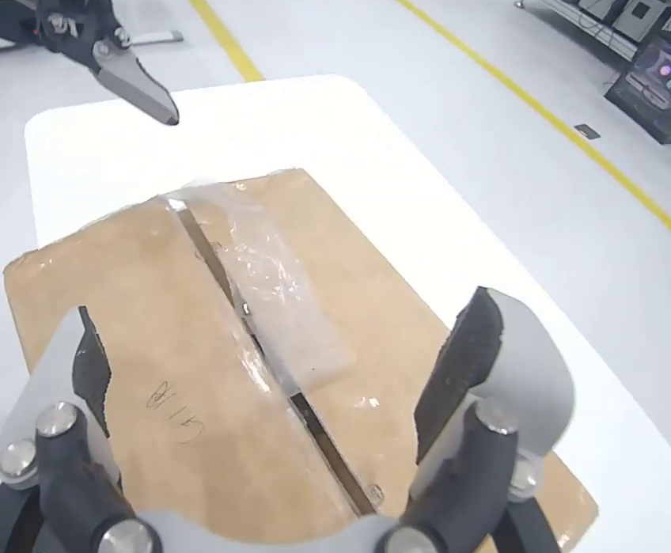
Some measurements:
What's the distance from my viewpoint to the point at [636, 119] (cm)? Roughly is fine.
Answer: 240cm
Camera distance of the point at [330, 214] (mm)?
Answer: 302mm
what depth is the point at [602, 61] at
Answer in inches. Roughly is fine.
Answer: 112in
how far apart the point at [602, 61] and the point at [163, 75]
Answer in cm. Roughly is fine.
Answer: 297cm
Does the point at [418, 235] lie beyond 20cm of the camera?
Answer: Yes
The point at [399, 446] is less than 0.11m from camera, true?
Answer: No
